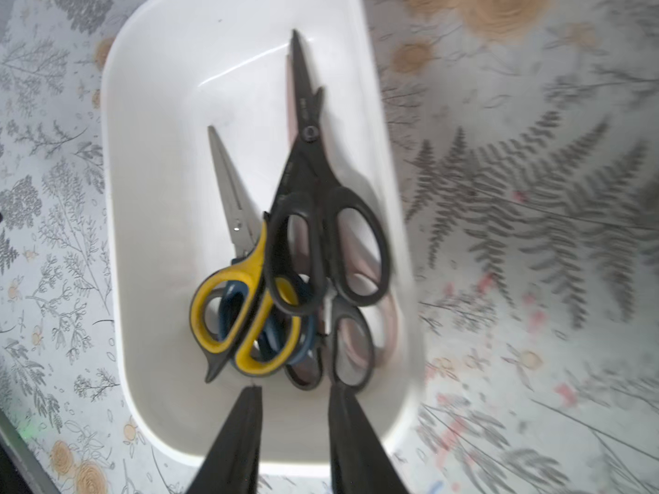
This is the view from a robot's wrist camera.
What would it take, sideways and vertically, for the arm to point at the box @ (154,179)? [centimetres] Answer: left: 9.7, up: 2.0
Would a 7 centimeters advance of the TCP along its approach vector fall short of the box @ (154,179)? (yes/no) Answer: yes
